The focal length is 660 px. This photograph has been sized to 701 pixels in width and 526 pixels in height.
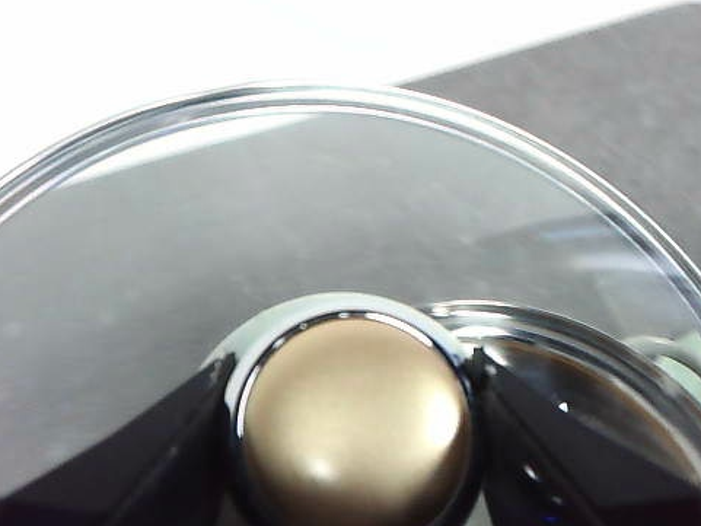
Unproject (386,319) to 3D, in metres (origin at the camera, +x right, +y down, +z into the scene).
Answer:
(0.006, 0.010, 0.117)

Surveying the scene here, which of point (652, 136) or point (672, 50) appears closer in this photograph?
point (652, 136)

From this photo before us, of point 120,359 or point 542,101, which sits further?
point 542,101

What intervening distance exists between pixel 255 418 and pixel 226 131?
2.379 feet

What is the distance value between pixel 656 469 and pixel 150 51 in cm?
70.0

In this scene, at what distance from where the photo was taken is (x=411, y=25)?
803 mm

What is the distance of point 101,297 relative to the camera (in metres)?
0.607

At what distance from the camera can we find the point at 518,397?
107 millimetres

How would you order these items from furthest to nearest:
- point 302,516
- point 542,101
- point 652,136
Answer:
point 542,101 → point 652,136 → point 302,516

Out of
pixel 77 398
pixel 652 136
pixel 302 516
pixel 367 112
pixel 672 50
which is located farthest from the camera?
pixel 672 50

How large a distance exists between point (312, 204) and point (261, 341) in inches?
22.75

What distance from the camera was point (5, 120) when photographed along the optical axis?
26.44 inches

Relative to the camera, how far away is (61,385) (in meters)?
0.540

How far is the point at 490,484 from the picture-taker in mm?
112

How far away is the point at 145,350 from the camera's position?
0.562 meters

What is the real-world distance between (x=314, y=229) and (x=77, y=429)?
0.910ft

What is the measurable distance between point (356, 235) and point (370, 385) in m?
0.544

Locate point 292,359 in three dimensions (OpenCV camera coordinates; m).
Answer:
(-0.010, 0.016, 0.112)

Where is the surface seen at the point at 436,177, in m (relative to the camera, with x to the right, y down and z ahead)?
(0.093, -0.093, 0.710)

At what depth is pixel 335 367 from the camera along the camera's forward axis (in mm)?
109

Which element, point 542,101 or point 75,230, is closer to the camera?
point 75,230

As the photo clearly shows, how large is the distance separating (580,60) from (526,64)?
0.071 meters

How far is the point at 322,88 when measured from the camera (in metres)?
0.196
